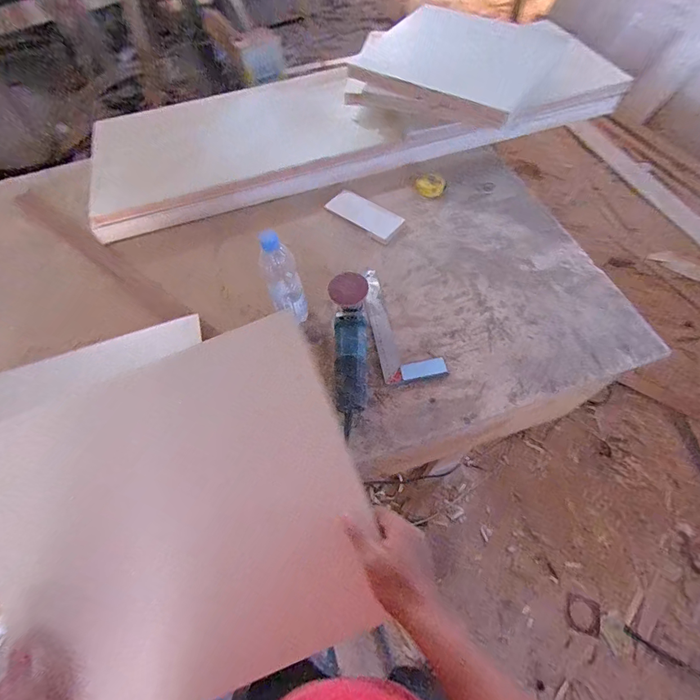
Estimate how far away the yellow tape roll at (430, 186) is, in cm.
100.2
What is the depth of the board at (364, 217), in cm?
97.4
